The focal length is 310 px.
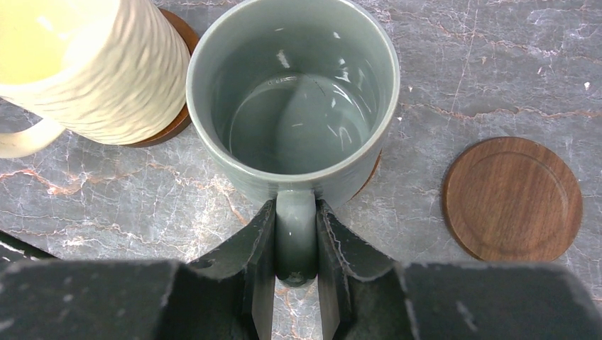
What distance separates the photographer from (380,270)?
0.226 ft

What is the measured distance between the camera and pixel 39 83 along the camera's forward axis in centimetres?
13.8

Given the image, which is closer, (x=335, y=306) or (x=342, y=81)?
(x=335, y=306)

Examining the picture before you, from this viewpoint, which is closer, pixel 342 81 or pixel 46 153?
pixel 342 81

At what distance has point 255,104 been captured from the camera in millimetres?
180

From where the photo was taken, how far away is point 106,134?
0.192 m

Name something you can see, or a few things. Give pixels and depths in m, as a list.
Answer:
- bare dark brown coaster [512, 198]: 0.205 m
- grey-green cup [295, 106]: 0.182 m
- cream cup [92, 64]: 0.141 m

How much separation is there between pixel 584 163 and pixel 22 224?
0.412 meters

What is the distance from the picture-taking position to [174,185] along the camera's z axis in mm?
227

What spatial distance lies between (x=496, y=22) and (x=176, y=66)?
231mm

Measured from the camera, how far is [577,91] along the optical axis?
0.216m

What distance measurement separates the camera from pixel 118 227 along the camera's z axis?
22.7 centimetres

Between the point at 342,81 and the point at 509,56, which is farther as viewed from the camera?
the point at 509,56

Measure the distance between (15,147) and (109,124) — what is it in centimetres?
6.8

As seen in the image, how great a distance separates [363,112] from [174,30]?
14.3 cm

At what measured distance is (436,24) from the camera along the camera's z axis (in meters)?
0.228

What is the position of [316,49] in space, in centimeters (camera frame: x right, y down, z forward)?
(0.9, -6.4, 16.3)

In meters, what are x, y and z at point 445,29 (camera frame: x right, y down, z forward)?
(0.109, -0.106, 0.227)
